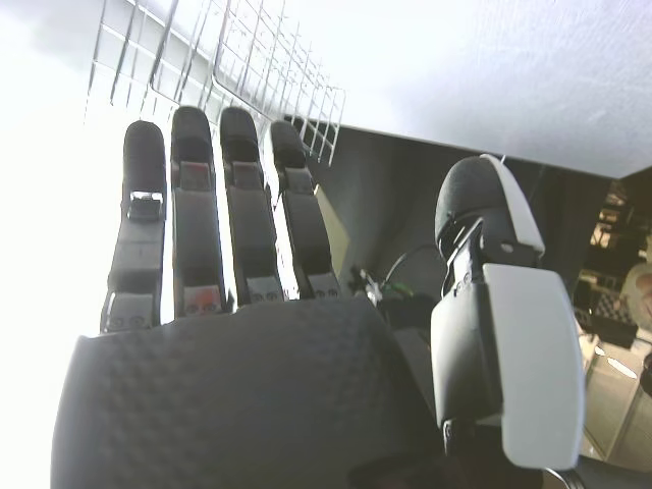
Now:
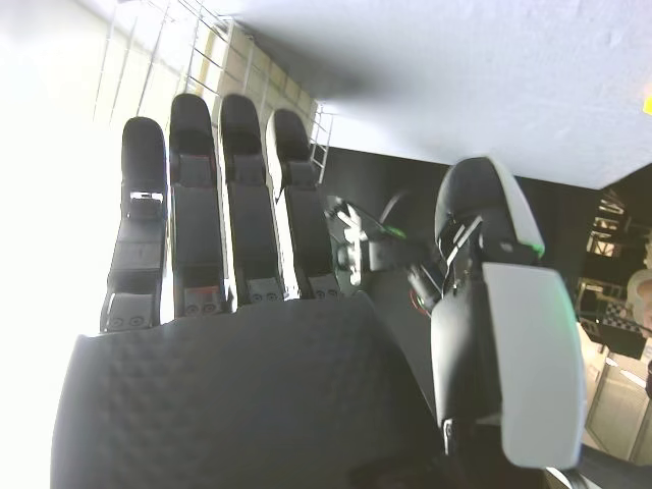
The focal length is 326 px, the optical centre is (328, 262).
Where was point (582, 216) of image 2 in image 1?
[589, 209]
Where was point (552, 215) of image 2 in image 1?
[558, 205]
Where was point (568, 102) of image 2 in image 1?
[611, 81]
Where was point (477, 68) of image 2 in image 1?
[515, 39]
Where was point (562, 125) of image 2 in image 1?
[597, 108]
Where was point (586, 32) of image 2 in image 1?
out of view
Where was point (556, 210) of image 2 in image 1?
[562, 200]
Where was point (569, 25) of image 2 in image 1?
out of view
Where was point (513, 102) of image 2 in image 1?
[549, 79]
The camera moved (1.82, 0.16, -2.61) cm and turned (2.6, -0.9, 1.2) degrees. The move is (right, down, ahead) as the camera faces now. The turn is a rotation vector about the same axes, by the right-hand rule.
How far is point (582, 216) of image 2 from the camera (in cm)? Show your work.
Match in image 1: (589, 209)
Lens distortion: too large to triangulate
Depth ≈ 102.6 cm
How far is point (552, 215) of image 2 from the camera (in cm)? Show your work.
Match in image 1: (558, 205)
Lens distortion: too large to triangulate
Depth ≈ 103.0 cm
